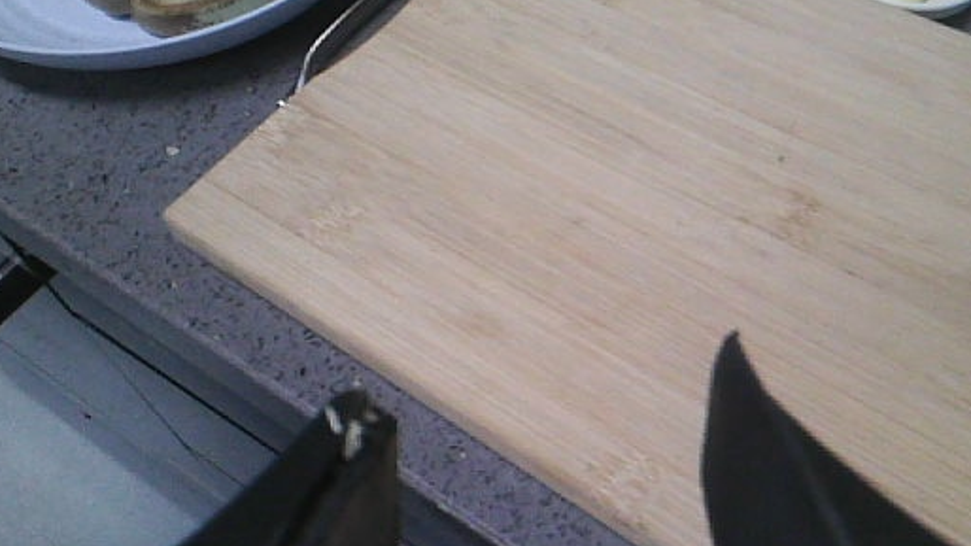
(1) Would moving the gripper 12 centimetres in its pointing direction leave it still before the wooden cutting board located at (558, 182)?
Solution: yes
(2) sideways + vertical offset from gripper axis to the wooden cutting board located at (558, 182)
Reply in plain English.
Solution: Go 0.7 centimetres to the right and 4.1 centimetres down.
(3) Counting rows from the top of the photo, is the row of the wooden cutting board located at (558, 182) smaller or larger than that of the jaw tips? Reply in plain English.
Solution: The row number is smaller for the wooden cutting board located at (558, 182).
